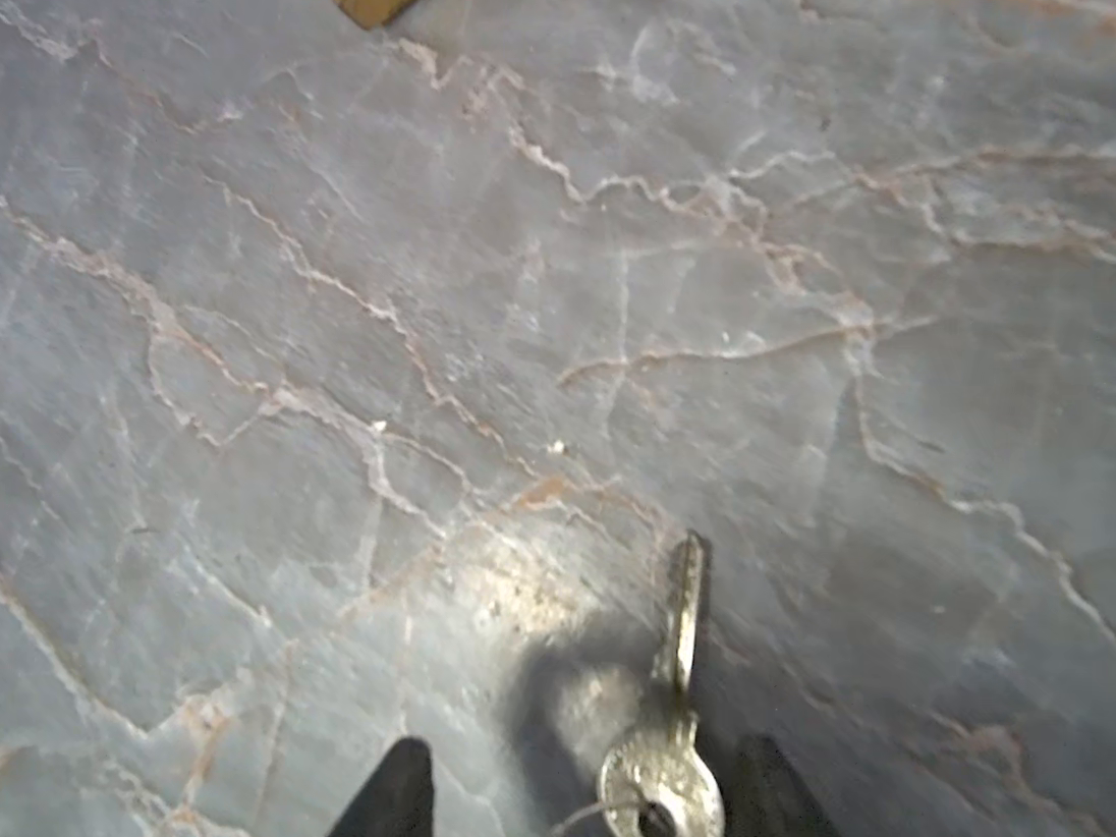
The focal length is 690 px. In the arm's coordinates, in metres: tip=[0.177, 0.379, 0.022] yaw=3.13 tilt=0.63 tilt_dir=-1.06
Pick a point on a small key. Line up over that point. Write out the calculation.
Small key: pixel (655, 779)
Spot straight below the gripper: (599, 740)
Offset right in the image ≈ 0.009 m
Offset up in the image ≈ -0.003 m
Image right, in the arm's axes = (cos(yaw), sin(yaw)) = (cos(3.13), sin(3.13)) = (-1.000, 0.012)
Image up, in the arm's axes = (-sin(yaw), cos(yaw)) = (-0.012, -1.000)
Move = offset right × image right + offset up × image up = 0.009 × (-1.000, 0.012) + (-0.003) × (-0.012, -1.000) = (-0.009, 0.003) m
Goal = tip + move = (0.177, 0.379) + (-0.009, 0.003) = (0.168, 0.382) m
Length of the move = √((-0.009)² + 0.003²) = 0.009 m
Lined up before the move (within 0.02 m)? 0.009 < 0.02, so yes
